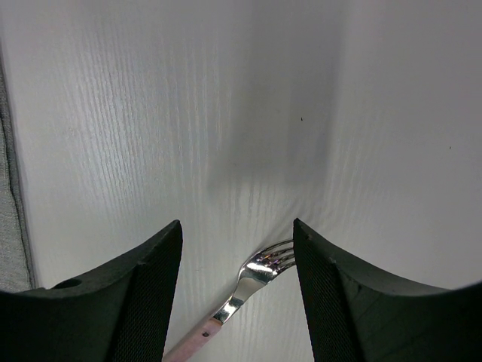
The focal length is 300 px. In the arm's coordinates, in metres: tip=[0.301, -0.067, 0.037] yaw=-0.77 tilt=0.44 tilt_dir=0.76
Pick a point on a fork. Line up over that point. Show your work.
Fork: pixel (275, 259)
Spot straight below the gripper: (235, 197)
Offset right in the image ≈ 0.025 m
Offset up in the image ≈ -0.045 m
Image right, in the arm's axes = (cos(yaw), sin(yaw)) = (cos(-0.77), sin(-0.77)) = (0.718, -0.696)
Image up, in the arm's axes = (-sin(yaw), cos(yaw)) = (0.696, 0.718)
Move = offset right × image right + offset up × image up = 0.025 × (0.718, -0.696) + (-0.045) × (0.696, 0.718) = (-0.013, -0.050) m
New position = tip + move = (0.301, -0.067) + (-0.013, -0.050) = (0.288, -0.117) m
Length of the move = √((-0.013)² + (-0.050)²) = 0.052 m
Lined up before the move (within 0.02 m)? 0.052 ≥ 0.02, so no
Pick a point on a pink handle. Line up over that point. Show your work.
Pink handle: pixel (199, 335)
Spot straight below the gripper: (235, 197)
Offset right in the image ≈ -0.027 m
Offset up in the image ≈ -0.111 m
Image right, in the arm's axes = (cos(yaw), sin(yaw)) = (cos(-0.77), sin(-0.77)) = (0.718, -0.696)
Image up, in the arm's axes = (-sin(yaw), cos(yaw)) = (0.696, 0.718)
Move = offset right × image right + offset up × image up = -0.027 × (0.718, -0.696) + (-0.111) × (0.696, 0.718) = (-0.097, -0.061) m
New position = tip + move = (0.301, -0.067) + (-0.097, -0.061) = (0.204, -0.128) m
Length of the move = √((-0.097)² + (-0.061)²) = 0.115 m
Lined up before the move (within 0.02 m)? 0.115 ≥ 0.02, so no
